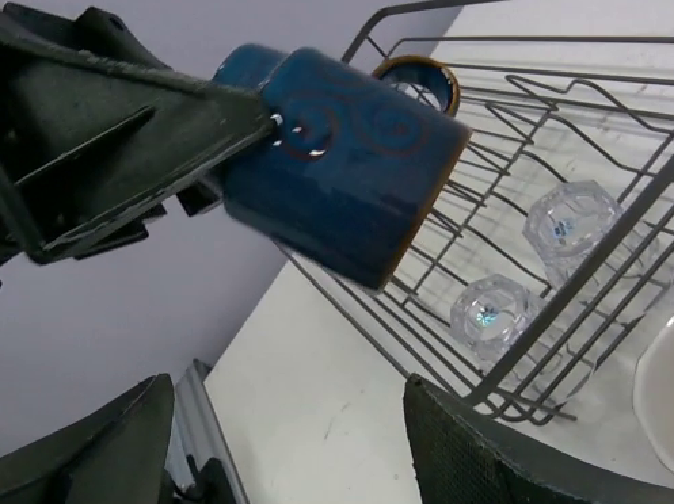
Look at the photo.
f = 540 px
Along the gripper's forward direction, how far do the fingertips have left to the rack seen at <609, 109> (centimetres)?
29.7 cm
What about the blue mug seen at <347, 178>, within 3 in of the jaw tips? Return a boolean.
true
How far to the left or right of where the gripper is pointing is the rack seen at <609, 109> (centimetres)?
24.5 cm to the right
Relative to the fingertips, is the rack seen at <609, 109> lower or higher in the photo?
higher
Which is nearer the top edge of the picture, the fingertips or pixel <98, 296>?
pixel <98, 296>
